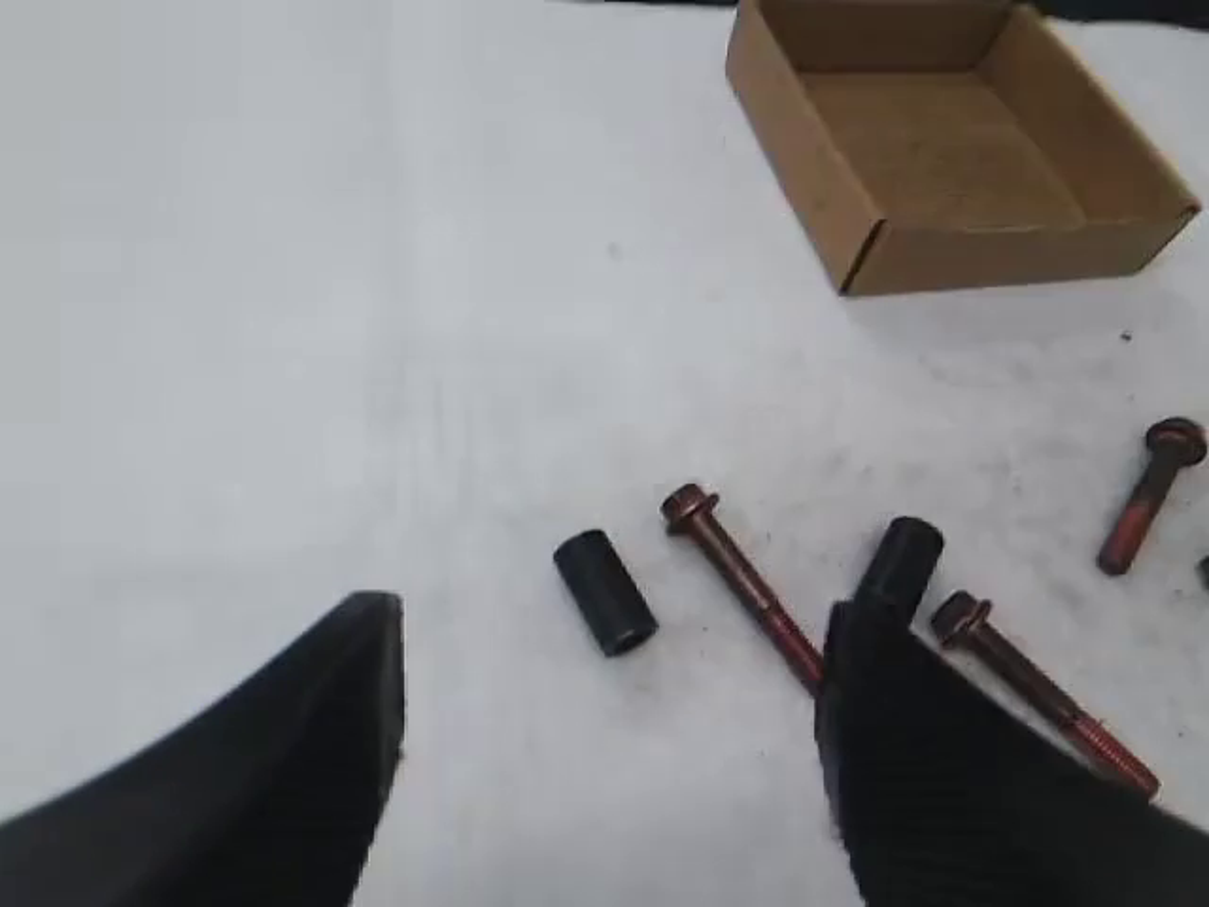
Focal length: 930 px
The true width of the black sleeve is 1.8 cm.
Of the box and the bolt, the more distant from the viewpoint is the box.
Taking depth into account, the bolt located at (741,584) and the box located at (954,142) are 28.3 cm apart.
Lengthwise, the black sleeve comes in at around 3.7 cm.
